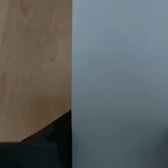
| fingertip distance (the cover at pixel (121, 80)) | 4.1 cm |
